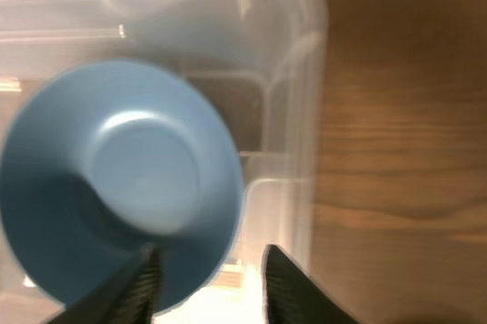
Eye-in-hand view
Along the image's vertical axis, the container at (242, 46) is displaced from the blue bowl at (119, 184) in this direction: up.
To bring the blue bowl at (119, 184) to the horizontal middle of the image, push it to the right.
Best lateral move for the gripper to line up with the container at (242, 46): right.
